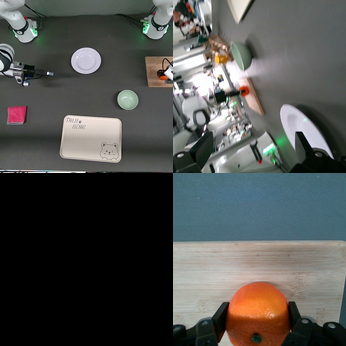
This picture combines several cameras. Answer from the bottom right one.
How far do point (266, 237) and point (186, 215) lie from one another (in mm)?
97

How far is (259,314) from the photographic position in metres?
0.12

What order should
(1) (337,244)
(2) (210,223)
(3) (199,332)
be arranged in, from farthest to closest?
(2) (210,223)
(1) (337,244)
(3) (199,332)

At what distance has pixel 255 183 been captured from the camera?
0.505 ft

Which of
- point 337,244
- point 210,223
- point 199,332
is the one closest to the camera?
point 199,332

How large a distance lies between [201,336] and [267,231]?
12.1cm

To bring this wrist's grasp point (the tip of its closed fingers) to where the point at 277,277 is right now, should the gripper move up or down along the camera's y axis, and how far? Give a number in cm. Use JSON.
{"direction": "up", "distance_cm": 4.3}

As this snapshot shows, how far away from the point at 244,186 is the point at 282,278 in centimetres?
11.2

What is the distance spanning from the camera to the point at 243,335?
0.12 meters

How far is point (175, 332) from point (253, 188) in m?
0.15

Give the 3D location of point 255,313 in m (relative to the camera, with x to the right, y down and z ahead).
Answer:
(-0.003, 0.048, 0.124)

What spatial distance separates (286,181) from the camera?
0.495 ft

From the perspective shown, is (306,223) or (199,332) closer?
(199,332)

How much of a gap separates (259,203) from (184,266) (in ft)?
0.38

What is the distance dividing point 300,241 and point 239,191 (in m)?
0.09

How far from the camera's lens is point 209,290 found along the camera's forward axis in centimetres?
17.9

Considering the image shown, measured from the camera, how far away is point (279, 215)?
160 millimetres

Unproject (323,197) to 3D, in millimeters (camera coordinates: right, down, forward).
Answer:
(72, -70, 152)

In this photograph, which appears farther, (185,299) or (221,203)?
(185,299)

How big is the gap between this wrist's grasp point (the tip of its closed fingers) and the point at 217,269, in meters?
0.07

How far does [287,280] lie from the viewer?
166 mm

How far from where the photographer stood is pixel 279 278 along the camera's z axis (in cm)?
16.6

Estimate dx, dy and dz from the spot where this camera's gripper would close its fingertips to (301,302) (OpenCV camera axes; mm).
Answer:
(53, -9, 8)

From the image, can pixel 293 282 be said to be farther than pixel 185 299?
No

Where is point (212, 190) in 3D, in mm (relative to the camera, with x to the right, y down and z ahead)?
(-52, -77, 159)

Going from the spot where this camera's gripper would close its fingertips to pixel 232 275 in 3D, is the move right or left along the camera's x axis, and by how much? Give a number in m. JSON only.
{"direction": "left", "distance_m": 0.033}

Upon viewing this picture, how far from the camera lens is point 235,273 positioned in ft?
0.56
